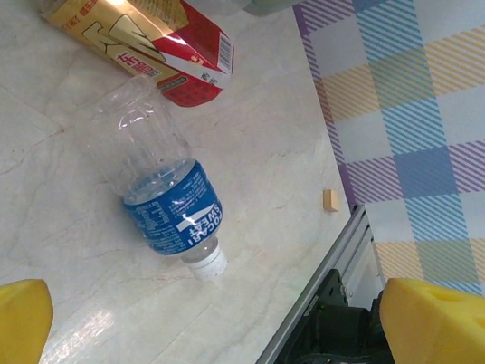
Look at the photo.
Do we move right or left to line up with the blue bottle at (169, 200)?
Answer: From the hand's current position, the blue bottle at (169, 200) is to the left.
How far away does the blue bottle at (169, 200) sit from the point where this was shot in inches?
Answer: Along the camera's viewing axis, the blue bottle at (169, 200) is 9.3 inches out.
